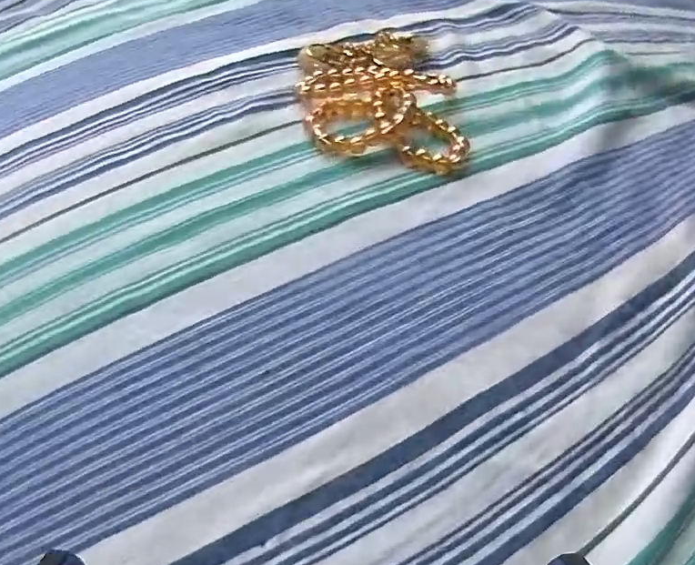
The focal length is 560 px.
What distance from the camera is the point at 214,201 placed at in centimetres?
21.2

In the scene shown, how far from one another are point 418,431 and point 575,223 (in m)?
0.123

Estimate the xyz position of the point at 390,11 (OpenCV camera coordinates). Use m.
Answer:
(0.029, -0.173, 0.326)

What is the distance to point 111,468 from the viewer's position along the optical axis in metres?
0.146

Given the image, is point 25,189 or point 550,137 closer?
point 25,189

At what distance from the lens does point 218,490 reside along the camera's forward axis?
146mm

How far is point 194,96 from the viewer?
9.96 inches

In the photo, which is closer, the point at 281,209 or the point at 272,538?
the point at 272,538

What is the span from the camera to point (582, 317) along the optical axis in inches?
7.69

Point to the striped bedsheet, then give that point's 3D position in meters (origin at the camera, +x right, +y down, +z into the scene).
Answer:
(317, 389), at (-0.009, 0.032, 0.168)

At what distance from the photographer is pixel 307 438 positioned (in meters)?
0.158

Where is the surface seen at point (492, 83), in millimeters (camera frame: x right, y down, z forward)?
(78, -110, 285)

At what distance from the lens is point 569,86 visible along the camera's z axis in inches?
11.63

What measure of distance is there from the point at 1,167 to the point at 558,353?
0.804 feet

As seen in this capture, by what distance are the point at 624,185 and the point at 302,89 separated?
15.8cm

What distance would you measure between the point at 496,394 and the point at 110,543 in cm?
12.5

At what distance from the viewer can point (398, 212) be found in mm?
217

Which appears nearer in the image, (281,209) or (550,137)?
(281,209)
